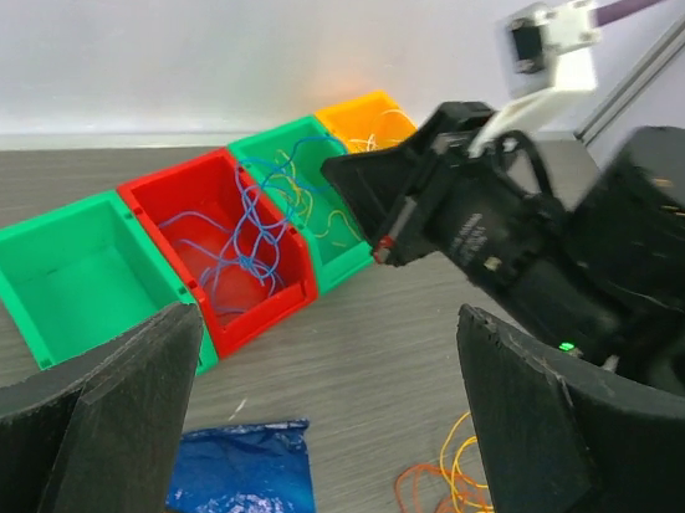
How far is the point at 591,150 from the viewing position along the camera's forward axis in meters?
0.894

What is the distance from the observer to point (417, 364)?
0.526m

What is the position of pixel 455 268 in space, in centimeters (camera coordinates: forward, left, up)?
(61.5, -14.2, -1.6)

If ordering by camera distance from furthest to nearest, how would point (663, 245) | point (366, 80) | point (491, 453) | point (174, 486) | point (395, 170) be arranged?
point (366, 80) > point (174, 486) > point (395, 170) > point (663, 245) > point (491, 453)

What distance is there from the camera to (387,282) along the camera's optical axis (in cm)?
57.3

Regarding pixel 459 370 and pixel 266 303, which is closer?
pixel 266 303

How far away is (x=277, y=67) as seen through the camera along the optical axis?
0.588 metres

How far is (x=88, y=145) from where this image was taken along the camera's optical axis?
0.564m

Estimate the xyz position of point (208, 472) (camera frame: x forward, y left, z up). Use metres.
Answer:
(0.385, 0.107, -0.172)

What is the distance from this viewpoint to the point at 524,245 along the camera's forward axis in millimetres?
242

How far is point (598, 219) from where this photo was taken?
0.655 ft

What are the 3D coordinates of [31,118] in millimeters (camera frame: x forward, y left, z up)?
(543, 350, 156)

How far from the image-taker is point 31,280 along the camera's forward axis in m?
0.450

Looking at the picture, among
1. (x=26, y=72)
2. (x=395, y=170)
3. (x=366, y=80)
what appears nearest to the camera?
(x=395, y=170)

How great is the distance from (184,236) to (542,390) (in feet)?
1.580

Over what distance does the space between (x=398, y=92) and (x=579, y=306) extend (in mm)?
520

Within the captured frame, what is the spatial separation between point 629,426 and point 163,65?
57.9 cm

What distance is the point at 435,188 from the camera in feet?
0.852

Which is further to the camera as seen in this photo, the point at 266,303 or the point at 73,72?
the point at 73,72

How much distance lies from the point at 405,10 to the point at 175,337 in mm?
557

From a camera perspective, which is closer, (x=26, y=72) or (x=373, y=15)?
(x=26, y=72)

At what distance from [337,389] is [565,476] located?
41.7cm

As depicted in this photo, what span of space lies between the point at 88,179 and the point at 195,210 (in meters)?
0.121
